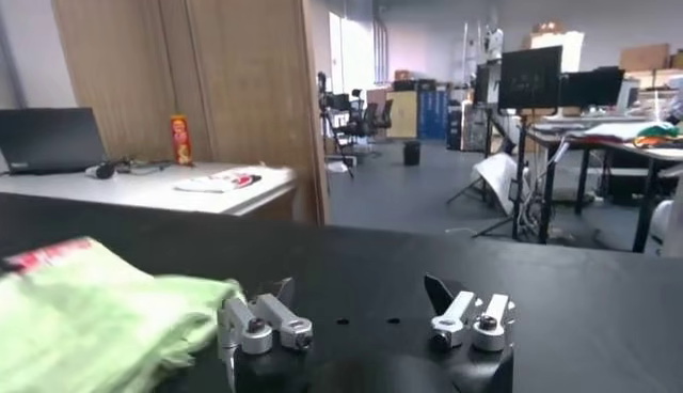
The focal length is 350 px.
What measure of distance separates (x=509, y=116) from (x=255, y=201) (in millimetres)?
3163

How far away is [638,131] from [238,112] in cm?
171.7

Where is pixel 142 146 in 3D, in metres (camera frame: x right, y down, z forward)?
(-1.124, -0.310, 1.948)

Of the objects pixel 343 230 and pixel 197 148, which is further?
pixel 197 148

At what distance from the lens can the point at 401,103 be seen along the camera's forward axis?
720.5cm

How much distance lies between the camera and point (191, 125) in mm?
1695

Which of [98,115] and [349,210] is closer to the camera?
[98,115]

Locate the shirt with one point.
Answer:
(97,314)

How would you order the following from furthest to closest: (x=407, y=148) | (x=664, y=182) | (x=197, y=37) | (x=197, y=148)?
(x=407, y=148) → (x=664, y=182) → (x=197, y=148) → (x=197, y=37)

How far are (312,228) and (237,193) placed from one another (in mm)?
405

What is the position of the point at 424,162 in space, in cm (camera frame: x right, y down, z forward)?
(121.3, -59.7, 530.7)

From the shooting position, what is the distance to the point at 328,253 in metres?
0.58

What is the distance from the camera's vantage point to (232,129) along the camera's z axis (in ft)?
5.31

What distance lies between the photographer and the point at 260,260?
570 mm

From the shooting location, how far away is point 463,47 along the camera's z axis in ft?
22.05

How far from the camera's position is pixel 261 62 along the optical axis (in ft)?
4.92

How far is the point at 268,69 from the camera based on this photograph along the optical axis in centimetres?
150.6

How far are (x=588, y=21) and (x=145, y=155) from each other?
7201mm
